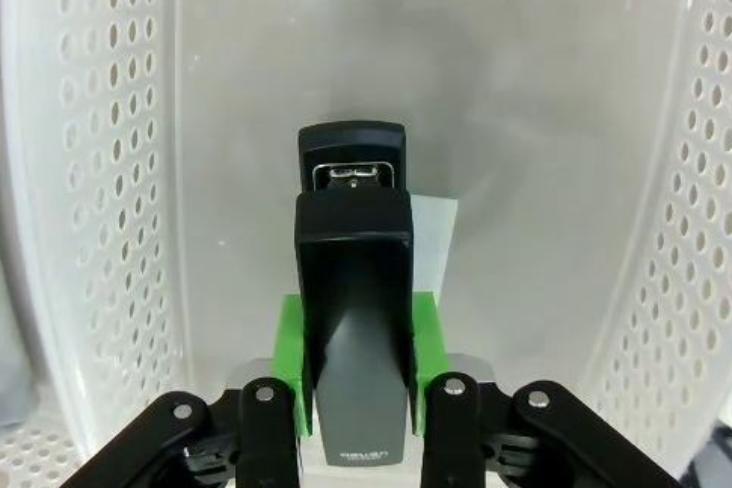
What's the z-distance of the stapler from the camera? roughly 4.8 inches
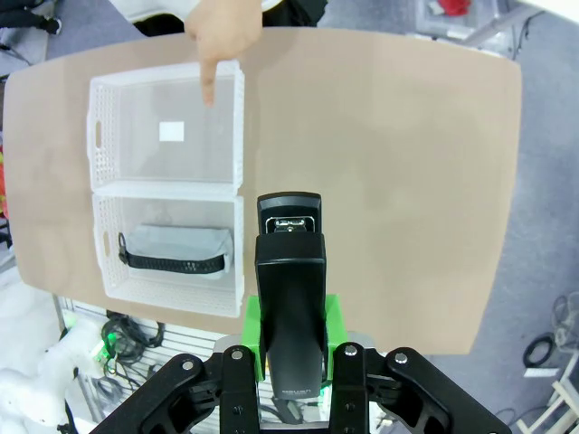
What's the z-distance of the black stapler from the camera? roughly 4.5 inches
